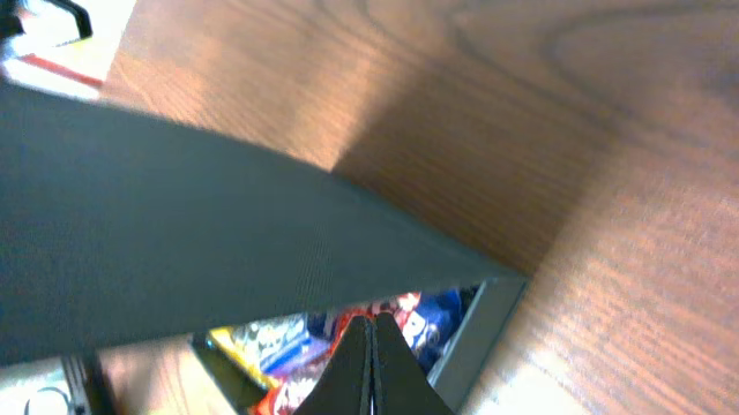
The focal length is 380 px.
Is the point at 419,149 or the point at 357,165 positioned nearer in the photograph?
the point at 419,149

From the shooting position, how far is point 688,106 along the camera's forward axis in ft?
0.686

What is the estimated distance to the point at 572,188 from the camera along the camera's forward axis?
0.237 meters

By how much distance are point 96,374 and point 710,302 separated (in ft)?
2.411

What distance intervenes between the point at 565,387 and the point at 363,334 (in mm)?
204

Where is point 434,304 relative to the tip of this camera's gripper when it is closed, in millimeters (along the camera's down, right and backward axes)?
(21, 39, -114)

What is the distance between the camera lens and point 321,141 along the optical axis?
373mm

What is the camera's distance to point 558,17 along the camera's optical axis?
258 millimetres

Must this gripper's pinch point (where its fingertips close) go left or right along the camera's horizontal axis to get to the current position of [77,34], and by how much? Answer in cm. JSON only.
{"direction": "left", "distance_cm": 15.7}

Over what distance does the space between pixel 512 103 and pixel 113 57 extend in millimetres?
824

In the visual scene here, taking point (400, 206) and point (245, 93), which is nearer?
point (400, 206)

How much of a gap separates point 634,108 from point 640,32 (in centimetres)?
4.9

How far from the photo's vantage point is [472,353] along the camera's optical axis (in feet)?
0.731

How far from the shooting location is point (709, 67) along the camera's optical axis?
0.207 metres

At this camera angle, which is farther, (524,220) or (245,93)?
(245,93)

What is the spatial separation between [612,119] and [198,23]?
22.56 inches

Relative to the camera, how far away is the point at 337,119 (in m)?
0.365

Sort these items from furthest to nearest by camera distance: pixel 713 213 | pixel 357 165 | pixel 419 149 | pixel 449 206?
pixel 357 165 → pixel 419 149 → pixel 449 206 → pixel 713 213

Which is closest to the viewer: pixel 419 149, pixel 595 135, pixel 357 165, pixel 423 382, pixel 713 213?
pixel 423 382

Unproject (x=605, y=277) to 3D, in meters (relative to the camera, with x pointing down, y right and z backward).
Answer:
(0.042, 0.141, -0.219)

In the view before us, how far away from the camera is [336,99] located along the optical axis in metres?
0.369

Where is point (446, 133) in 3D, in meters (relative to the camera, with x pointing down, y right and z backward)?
(-0.057, 0.063, -0.295)

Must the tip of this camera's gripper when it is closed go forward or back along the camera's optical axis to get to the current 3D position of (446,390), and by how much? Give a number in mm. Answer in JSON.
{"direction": "forward", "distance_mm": 123}

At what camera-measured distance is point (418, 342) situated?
0.207 meters

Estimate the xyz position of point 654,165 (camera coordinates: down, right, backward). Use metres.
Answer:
(-0.023, 0.166, -0.214)

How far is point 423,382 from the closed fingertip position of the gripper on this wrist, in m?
0.035

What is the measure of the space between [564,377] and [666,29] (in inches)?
8.55
